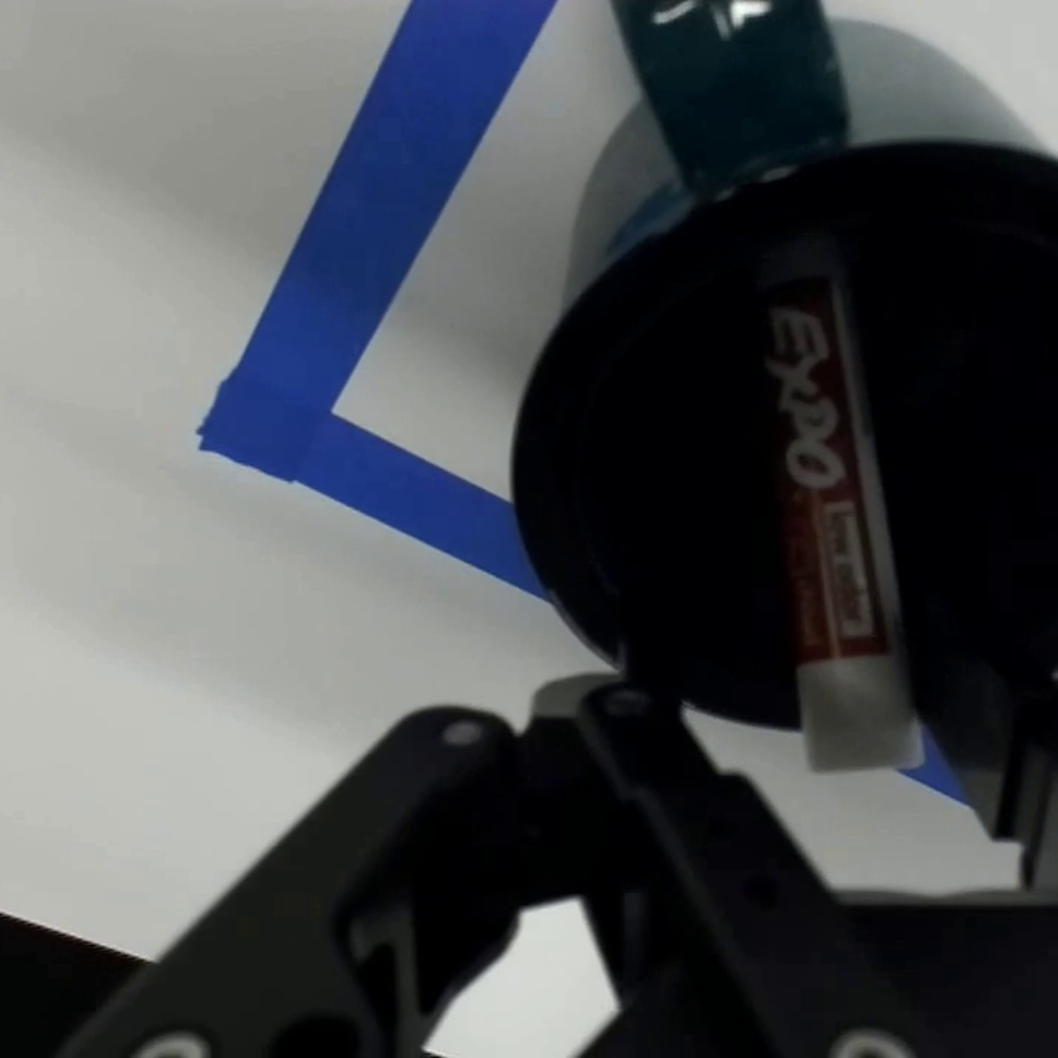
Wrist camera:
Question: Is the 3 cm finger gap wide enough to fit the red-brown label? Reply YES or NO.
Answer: YES.

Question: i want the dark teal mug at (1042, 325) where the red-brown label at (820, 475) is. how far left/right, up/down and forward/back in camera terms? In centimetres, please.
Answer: 3.6 cm left; 2.4 cm down; 0.2 cm forward.

